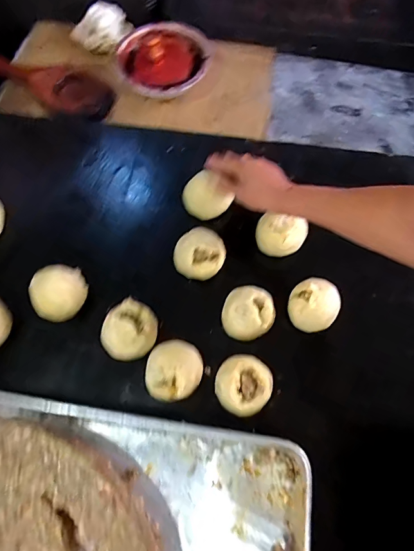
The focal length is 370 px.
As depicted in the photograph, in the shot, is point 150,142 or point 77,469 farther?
point 150,142

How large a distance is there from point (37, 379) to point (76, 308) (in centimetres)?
12.1

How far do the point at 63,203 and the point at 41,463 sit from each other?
0.582 m

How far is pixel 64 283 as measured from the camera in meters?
0.553

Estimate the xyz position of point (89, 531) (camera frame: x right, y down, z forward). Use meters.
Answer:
(-0.136, 0.296, 0.432)

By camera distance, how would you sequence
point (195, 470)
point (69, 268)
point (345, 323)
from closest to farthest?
point (195, 470), point (69, 268), point (345, 323)

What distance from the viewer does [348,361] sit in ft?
2.080

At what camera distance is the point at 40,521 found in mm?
434

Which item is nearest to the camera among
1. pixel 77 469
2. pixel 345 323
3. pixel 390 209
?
pixel 390 209

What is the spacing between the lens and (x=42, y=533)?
1.410ft

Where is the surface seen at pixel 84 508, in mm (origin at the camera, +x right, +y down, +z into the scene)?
(-144, 274, 440)

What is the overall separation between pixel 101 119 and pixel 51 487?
62.5 centimetres

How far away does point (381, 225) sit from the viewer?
0.406 meters

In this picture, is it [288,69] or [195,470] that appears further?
[288,69]

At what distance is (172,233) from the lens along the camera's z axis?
0.698 metres

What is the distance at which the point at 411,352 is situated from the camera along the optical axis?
1.978ft

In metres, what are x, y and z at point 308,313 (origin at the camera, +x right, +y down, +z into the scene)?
(0.146, 0.054, 0.537)

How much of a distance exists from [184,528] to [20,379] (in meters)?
0.312

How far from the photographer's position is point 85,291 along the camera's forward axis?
1.869 ft

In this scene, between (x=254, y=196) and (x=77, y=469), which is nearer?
(x=77, y=469)

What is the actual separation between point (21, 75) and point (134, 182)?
13.41 inches

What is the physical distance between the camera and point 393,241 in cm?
39.6

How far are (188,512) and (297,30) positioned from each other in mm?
966
